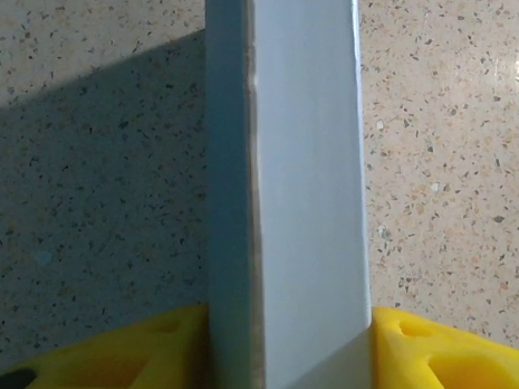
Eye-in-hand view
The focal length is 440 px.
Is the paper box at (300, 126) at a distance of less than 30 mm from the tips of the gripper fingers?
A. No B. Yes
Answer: A
